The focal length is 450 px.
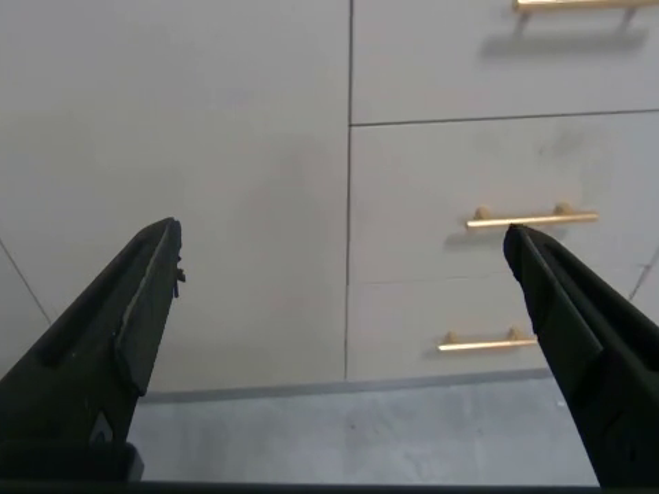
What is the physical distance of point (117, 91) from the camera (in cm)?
37.8

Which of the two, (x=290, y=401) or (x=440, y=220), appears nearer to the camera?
(x=440, y=220)

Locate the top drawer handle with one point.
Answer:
(603, 4)

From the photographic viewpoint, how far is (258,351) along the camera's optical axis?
2.044 feet

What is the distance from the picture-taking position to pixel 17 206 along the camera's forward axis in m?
0.449

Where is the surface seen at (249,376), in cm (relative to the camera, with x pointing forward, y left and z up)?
(66.0, 11.7, -19.0)

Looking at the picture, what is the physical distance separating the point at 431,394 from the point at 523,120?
48.5 centimetres

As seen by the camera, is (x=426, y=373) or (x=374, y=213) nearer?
(x=374, y=213)

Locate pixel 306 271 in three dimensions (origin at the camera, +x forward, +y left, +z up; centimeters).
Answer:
(52.8, 2.6, -2.8)

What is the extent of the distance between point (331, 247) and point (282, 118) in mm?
161

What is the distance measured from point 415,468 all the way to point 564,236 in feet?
1.302

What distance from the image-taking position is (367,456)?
69.0 cm

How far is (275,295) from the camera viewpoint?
1.811ft

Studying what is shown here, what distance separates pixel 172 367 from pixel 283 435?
0.212m

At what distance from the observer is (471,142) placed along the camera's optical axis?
17.39 inches

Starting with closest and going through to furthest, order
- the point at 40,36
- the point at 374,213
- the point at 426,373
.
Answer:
the point at 40,36
the point at 374,213
the point at 426,373

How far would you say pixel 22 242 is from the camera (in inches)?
18.87

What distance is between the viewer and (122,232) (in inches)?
18.81
